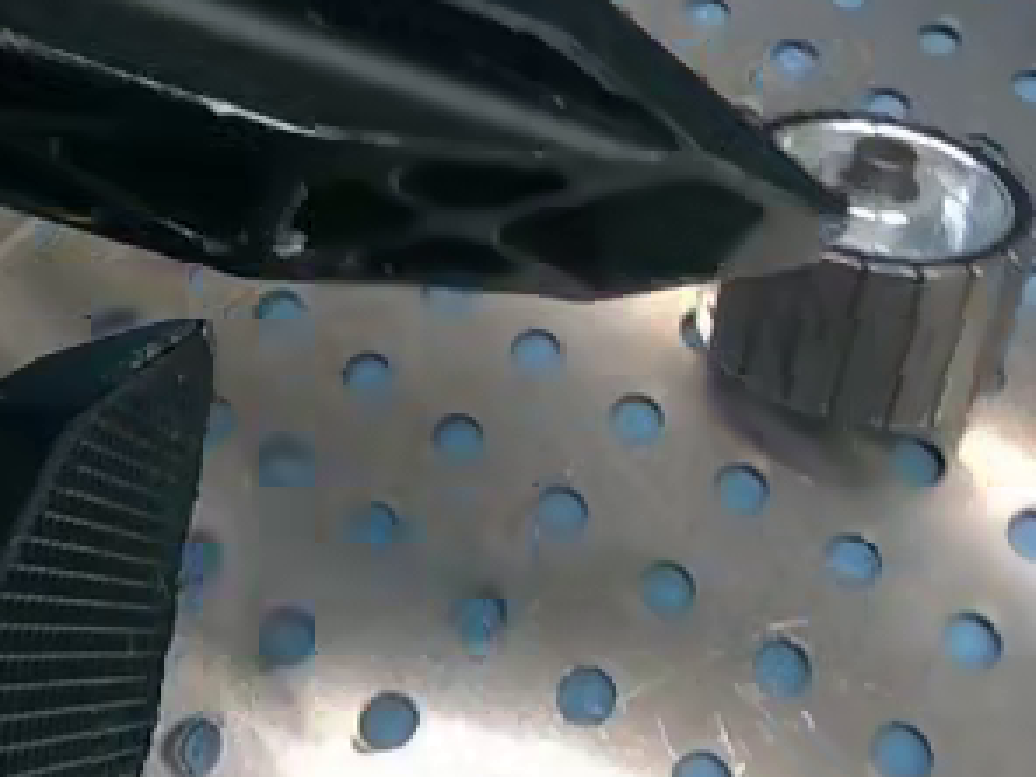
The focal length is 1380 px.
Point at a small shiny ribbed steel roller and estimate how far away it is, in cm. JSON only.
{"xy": [869, 337], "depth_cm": 16.4}
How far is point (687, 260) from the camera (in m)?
0.103
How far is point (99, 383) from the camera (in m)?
0.080
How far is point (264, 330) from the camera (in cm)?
18.5
